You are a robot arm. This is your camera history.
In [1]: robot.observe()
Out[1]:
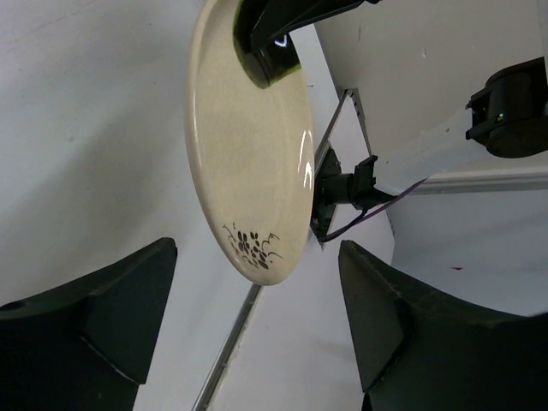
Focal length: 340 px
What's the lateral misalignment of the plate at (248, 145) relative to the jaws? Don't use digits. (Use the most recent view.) Left six millimetres
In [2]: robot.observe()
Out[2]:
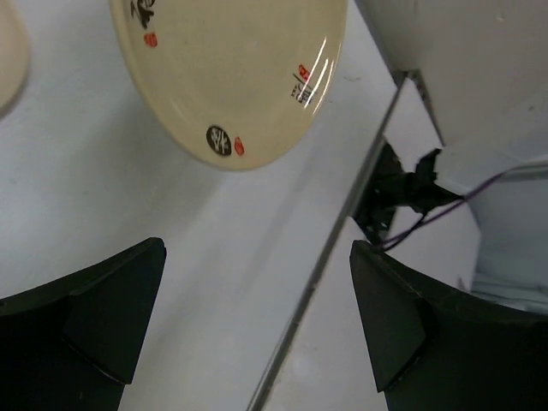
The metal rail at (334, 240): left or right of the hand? Right
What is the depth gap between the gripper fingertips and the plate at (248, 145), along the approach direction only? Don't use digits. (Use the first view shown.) Sixty-seven millimetres
